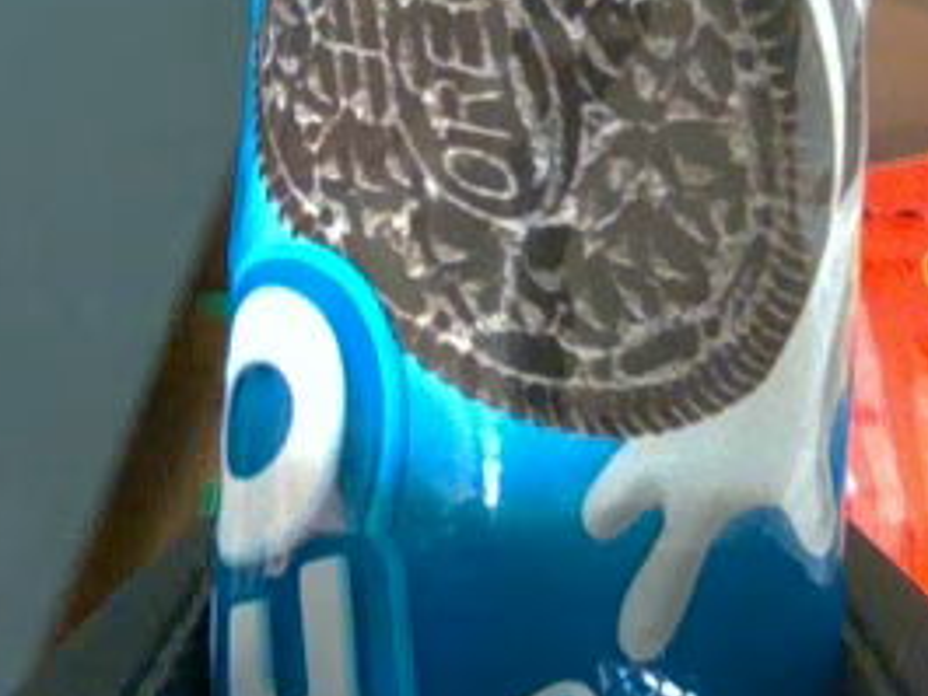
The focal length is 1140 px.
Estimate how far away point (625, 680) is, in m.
0.07
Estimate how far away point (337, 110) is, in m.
0.07
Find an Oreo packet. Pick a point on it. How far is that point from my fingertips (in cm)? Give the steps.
Where the fingertips would meet: at (491, 601), depth ≈ 9.5 cm
Oreo packet: at (548, 211), depth ≈ 6.7 cm
Forward = object depth − fingertip depth = 6.7 − 9.5 = -2.8 cm
Right of the fingertips ≈ 0.3 cm
Down from the fingertips ≈ -3.3 cm
Total distance = √(forward² + right² + down²) = √((-2.8)² + 0.3² + (-3.3)²) = 4.3 cm
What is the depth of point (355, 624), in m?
0.07
